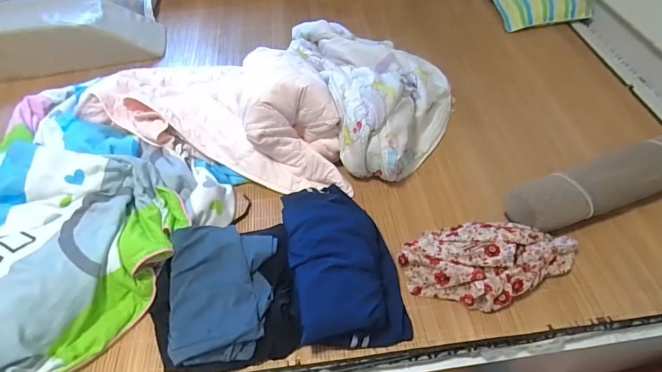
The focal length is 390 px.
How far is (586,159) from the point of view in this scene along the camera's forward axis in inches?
37.21

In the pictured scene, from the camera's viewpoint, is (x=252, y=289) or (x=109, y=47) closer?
(x=252, y=289)

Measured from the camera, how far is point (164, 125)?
894mm

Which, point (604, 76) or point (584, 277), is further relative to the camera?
point (604, 76)

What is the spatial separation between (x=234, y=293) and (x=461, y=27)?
1197 millimetres

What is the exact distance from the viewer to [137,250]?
0.732 m

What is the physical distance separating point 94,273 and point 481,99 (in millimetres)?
1054

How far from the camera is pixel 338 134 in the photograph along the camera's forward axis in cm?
89.4

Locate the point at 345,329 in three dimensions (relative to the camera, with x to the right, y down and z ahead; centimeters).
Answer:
(2.4, 23.9, 65.1)

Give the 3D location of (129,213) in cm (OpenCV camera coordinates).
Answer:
(-40.7, 5.6, 78.8)

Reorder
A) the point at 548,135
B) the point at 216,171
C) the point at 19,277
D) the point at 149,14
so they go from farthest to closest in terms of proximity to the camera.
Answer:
the point at 149,14
the point at 548,135
the point at 216,171
the point at 19,277

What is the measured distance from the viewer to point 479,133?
1.059 m

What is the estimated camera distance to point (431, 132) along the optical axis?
1.014 m

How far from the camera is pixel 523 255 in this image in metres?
0.750

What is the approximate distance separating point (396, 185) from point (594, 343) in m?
0.497

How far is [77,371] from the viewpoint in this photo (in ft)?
2.222

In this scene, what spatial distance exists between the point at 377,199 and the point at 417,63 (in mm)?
446

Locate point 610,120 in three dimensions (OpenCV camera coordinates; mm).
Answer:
(829, -196, 1156)

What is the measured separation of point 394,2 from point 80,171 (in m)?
1.285

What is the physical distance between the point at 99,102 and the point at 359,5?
105.1 centimetres

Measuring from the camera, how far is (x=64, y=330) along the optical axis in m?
0.682

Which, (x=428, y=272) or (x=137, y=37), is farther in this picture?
(x=137, y=37)

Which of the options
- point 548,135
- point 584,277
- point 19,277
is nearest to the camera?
point 19,277
